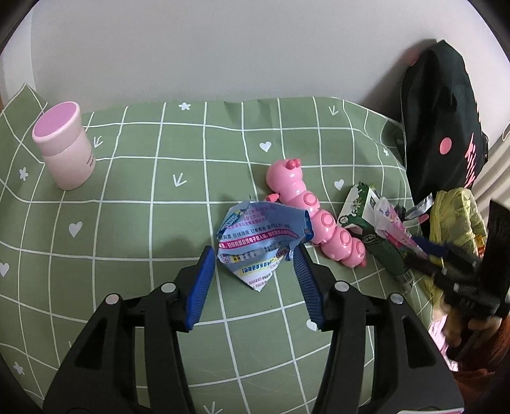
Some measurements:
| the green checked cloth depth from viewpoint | 15.0 cm |
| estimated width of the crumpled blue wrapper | 6.2 cm |
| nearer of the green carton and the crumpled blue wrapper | The crumpled blue wrapper |
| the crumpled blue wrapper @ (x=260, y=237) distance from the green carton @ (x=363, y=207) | 12.7 cm |
